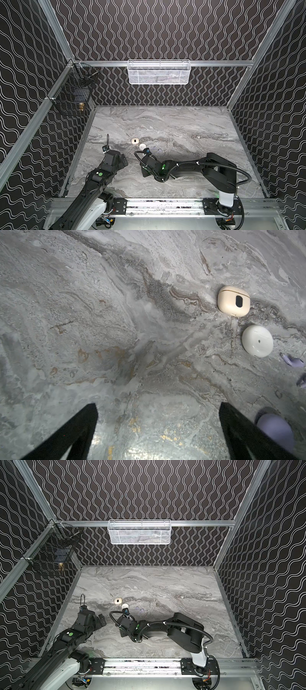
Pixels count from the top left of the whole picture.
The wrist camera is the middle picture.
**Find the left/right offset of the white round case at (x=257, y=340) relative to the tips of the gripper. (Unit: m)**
Just about 0.153 m to the right.

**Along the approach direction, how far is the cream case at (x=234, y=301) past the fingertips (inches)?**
5.6 in.

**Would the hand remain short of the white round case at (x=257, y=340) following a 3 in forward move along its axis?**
yes

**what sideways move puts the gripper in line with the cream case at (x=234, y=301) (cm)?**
Around 12.0 cm to the right.

